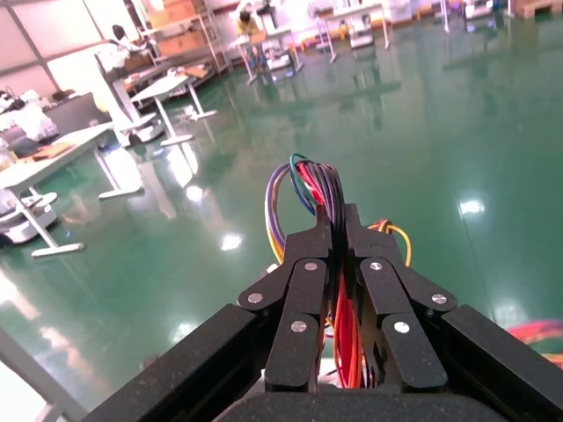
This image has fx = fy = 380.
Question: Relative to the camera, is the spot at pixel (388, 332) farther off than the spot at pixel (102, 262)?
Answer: no

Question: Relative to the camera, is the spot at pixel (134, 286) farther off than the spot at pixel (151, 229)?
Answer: no

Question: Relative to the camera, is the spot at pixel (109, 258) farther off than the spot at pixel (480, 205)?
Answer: yes

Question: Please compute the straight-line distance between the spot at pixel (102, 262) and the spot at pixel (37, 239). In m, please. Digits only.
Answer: 1.04

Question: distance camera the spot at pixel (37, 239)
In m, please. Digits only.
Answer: 3.49

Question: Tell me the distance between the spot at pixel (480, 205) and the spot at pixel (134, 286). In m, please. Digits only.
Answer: 2.16

